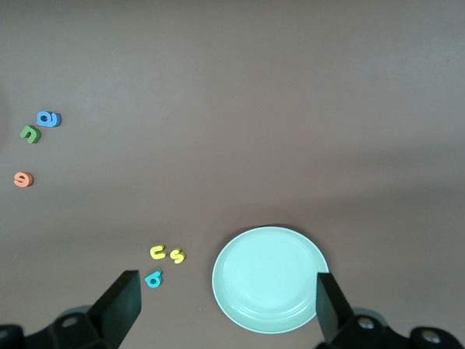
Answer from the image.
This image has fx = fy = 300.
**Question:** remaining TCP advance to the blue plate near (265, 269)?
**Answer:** 0.346 meters

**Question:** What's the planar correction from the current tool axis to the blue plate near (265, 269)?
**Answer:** 0.040 meters right and 0.157 meters down

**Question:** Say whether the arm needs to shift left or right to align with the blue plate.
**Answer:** right

